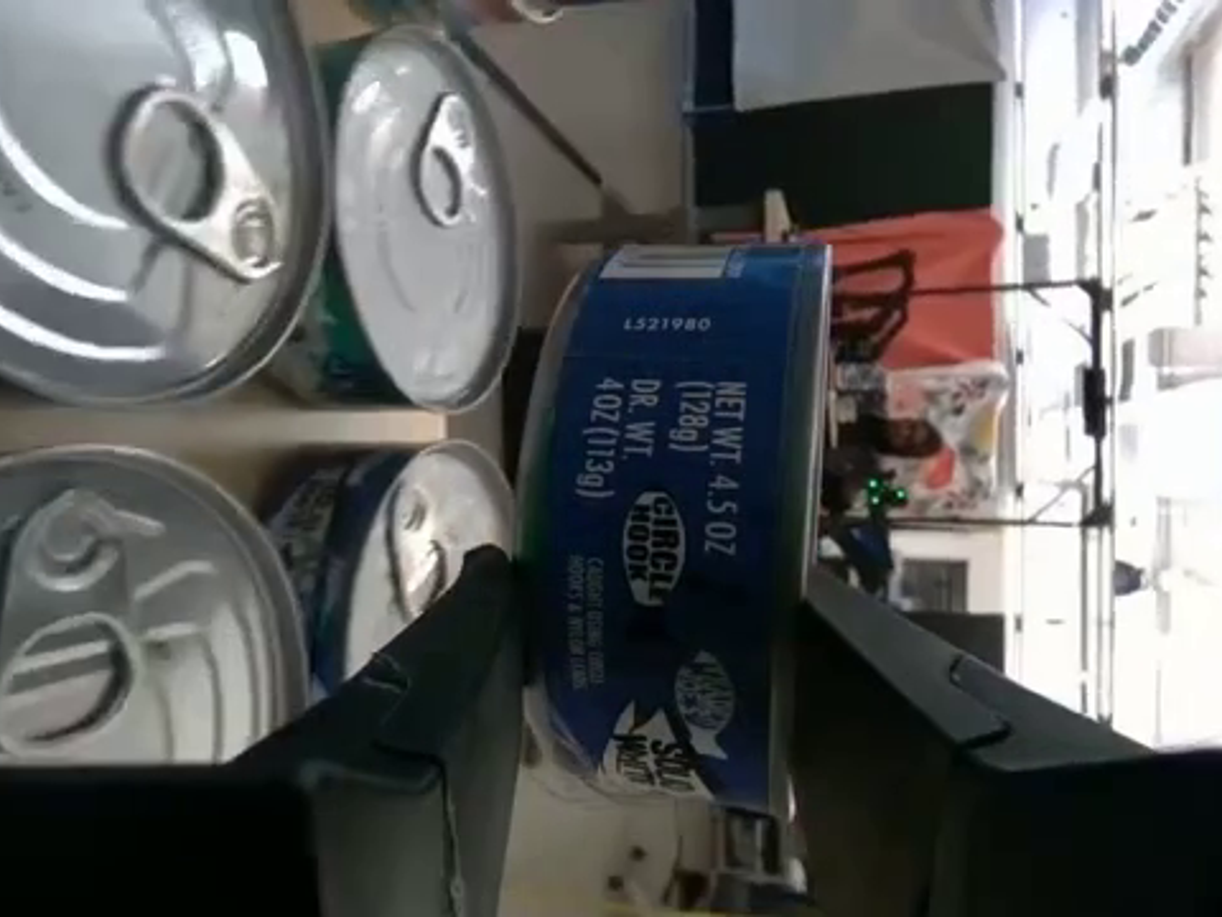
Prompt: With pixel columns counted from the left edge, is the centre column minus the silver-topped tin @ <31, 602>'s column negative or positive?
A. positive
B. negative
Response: A.

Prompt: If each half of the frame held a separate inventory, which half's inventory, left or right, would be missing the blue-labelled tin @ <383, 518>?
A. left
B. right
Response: B.

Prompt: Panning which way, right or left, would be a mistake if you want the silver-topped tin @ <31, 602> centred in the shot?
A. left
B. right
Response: B.

